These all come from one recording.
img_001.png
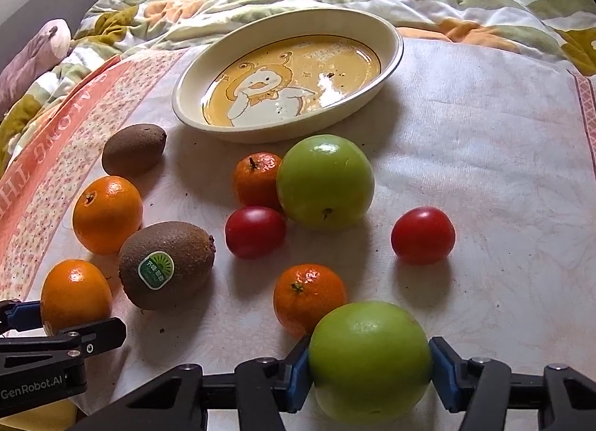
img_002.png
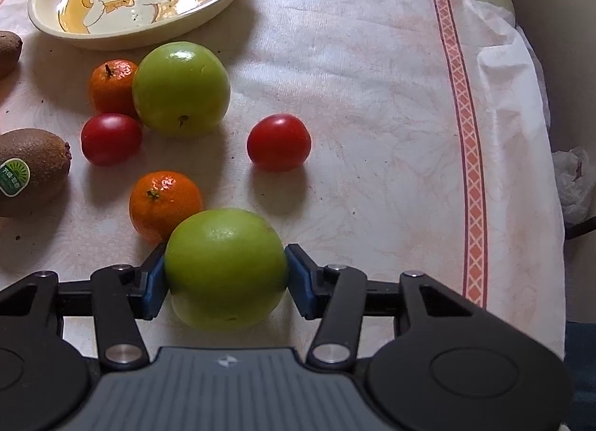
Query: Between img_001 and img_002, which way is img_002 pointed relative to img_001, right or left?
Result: Right.
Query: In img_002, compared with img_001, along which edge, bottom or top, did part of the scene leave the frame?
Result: Top.
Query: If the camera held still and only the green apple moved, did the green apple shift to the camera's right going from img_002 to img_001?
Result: Yes.
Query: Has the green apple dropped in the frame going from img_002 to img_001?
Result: Yes.
